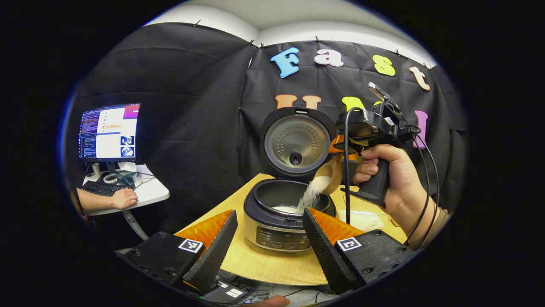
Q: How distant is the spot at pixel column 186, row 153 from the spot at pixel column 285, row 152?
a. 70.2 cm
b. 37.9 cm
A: a
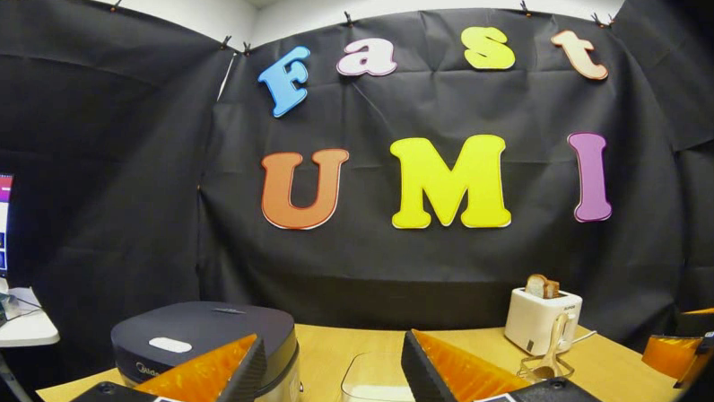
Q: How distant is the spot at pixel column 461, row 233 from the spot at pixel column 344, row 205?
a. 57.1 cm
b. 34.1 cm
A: b
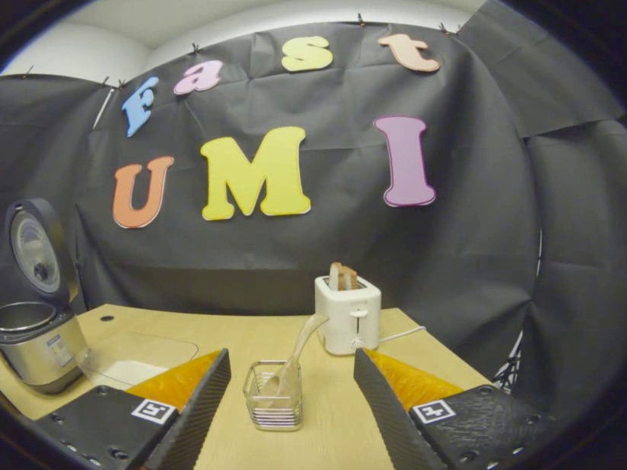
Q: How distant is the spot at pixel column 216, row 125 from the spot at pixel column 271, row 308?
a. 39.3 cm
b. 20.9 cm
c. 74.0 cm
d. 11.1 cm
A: c
